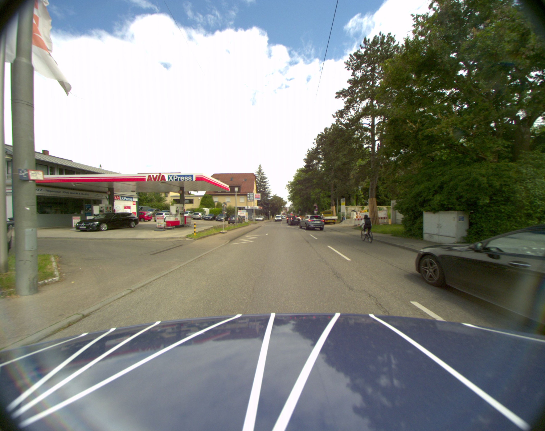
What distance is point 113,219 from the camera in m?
15.8

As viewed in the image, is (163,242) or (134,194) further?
(134,194)

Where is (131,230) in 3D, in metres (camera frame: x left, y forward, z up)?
(12.29, 16.51, -1.11)

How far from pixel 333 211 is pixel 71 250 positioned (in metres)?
36.2

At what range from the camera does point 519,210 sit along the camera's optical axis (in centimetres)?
684

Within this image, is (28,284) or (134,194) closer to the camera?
(28,284)

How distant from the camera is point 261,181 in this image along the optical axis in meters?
68.1

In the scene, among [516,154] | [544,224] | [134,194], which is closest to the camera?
[544,224]

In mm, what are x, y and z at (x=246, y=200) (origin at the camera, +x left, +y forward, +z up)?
(7378, 51447, 4525)

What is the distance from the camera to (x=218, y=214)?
138 ft

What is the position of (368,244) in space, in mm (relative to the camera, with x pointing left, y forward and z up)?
(-5154, 10405, -1459)

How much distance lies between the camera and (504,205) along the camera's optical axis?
724 cm

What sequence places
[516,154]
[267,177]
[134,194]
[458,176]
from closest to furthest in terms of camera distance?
[458,176] → [516,154] → [134,194] → [267,177]

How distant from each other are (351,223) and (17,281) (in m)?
32.0

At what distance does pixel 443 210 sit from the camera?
30.0ft

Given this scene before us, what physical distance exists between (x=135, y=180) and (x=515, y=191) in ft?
69.9

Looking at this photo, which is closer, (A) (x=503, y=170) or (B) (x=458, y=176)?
(A) (x=503, y=170)

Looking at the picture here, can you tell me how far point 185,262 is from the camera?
717cm

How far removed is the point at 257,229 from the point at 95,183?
15777mm

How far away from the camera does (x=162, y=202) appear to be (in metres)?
45.8

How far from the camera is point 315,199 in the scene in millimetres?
47585

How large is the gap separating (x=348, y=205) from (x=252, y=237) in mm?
45993

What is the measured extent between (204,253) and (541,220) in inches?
502
